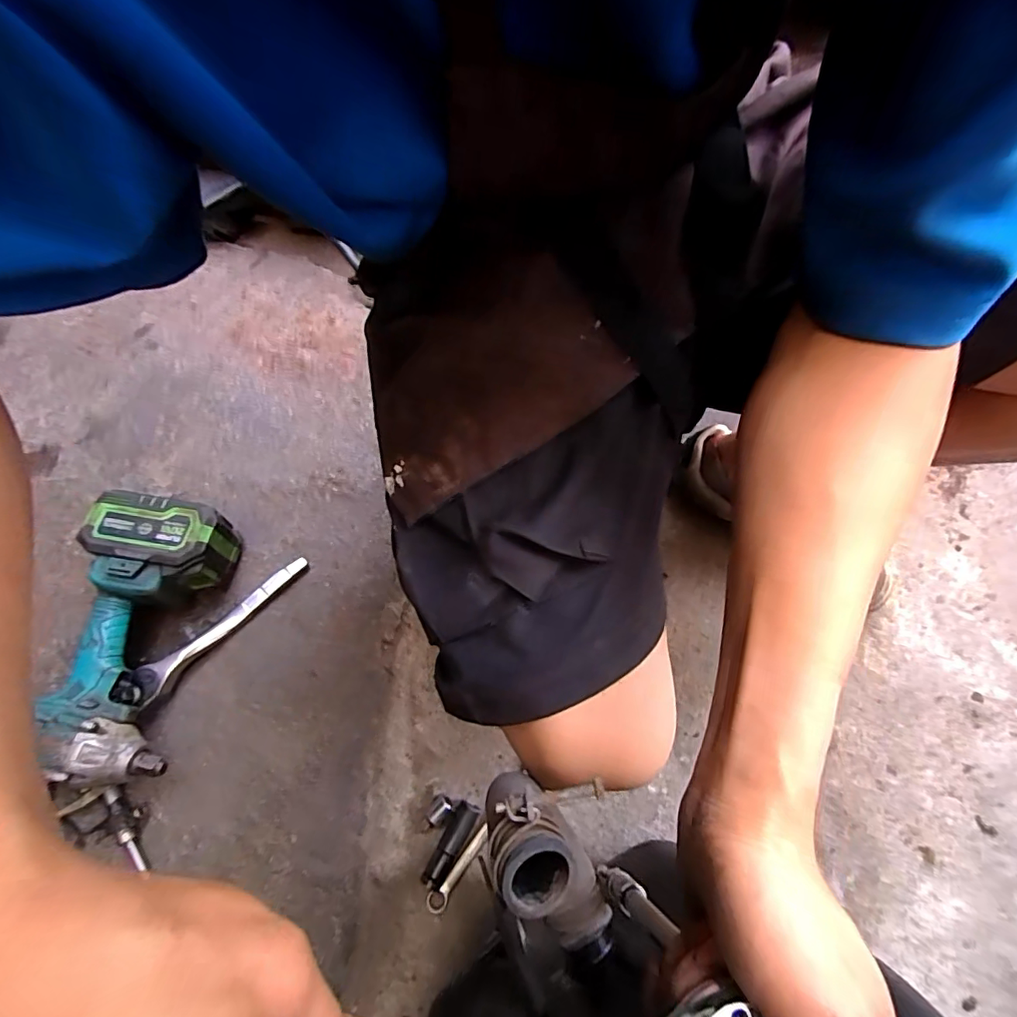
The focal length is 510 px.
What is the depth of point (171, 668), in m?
0.529
